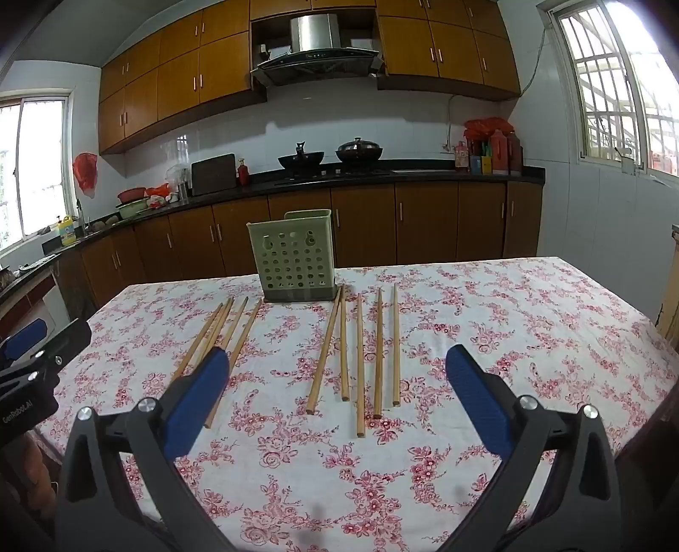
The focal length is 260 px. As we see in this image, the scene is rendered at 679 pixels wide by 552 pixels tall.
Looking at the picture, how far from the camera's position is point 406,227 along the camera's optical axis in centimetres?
154.2

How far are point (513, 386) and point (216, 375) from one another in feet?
0.928

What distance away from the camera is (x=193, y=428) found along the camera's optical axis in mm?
68

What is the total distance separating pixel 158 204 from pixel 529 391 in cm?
249.2

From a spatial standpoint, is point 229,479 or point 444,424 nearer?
point 229,479

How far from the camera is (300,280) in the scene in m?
0.429

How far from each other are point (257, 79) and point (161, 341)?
1.864m

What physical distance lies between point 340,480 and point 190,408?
15.9 centimetres

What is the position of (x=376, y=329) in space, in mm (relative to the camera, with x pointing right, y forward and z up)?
(50, 354, -74)

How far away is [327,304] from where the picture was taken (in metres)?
0.431

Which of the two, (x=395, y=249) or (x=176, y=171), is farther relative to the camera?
(x=176, y=171)

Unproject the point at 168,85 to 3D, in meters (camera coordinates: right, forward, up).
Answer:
(-1.294, 1.250, 1.451)

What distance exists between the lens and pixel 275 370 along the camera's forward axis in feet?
0.954

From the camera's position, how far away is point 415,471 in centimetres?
16.2

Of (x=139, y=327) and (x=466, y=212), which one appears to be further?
(x=466, y=212)

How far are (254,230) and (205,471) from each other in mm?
336

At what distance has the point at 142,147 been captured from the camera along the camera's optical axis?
5.765 feet

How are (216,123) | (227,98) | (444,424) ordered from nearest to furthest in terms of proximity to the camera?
1. (444,424)
2. (227,98)
3. (216,123)

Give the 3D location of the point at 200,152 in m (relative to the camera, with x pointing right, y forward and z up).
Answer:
(-1.195, 1.830, 1.059)

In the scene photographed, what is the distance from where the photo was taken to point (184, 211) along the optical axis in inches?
57.76

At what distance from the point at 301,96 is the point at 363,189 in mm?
1036

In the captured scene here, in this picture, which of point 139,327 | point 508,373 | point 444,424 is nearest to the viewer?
point 444,424

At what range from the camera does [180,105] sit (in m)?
1.338
